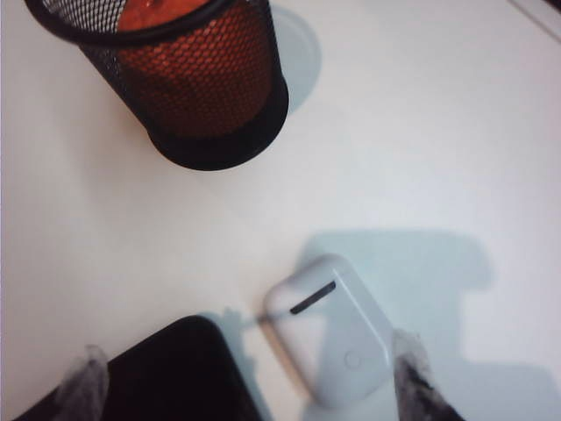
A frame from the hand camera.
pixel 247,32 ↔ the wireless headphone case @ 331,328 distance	12.5 centimeters
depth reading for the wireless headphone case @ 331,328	16.6 centimeters
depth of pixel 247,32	15.8 centimeters
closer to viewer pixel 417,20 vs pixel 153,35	pixel 153,35
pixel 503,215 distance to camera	19.6 centimeters
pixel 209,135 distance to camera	19.7 centimeters
